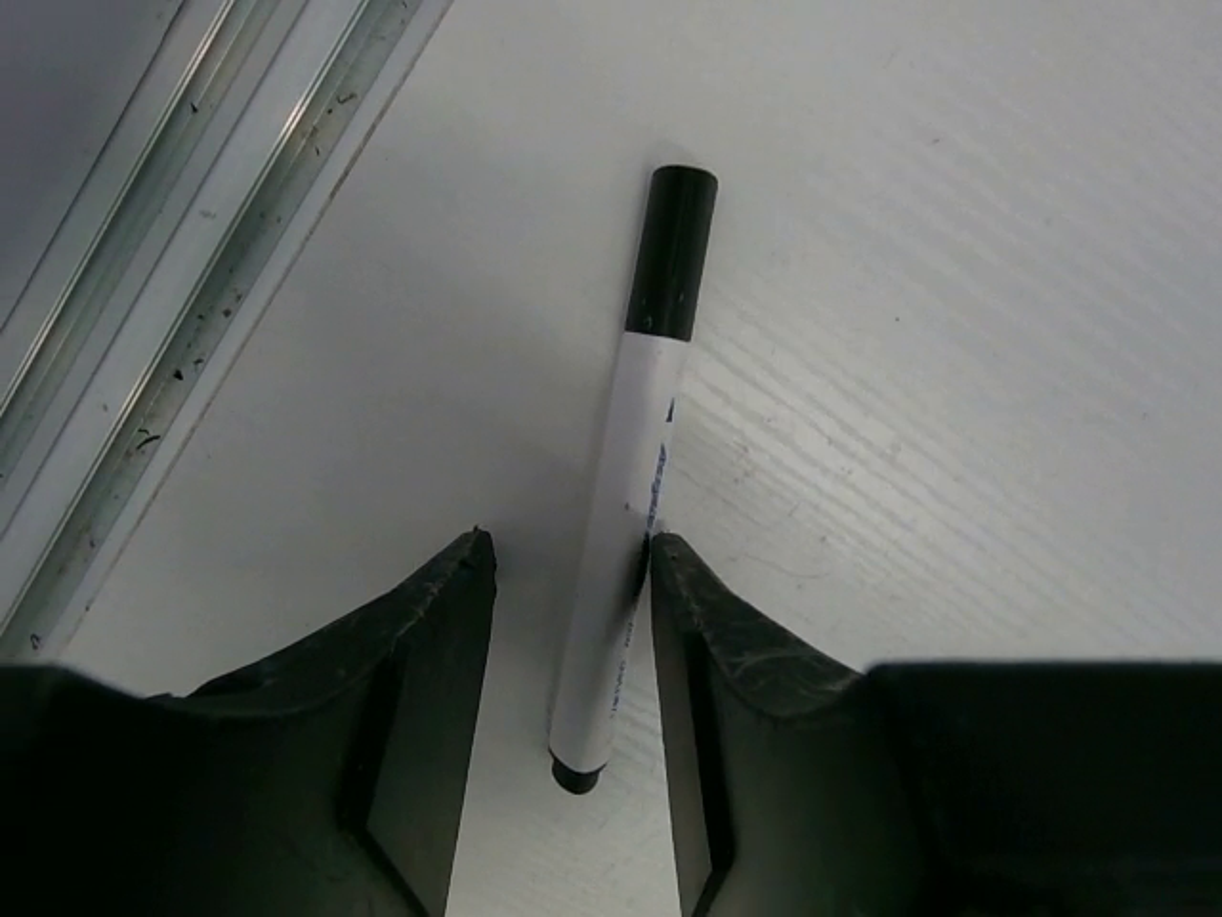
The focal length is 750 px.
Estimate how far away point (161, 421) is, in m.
0.147
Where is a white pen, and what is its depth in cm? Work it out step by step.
Position in the image: (634, 457)
Edge pixels: (569, 790), (688, 167)
Size in pixels = √((688 − 569)² + (790 − 167)²) = 634 px
Real size ≈ 12.6 cm
Depth = focal length × real size / size in pixels = 750 × 12.6 / 634 = 14.9 cm
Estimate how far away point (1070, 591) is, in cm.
15.8
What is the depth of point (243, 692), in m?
0.070
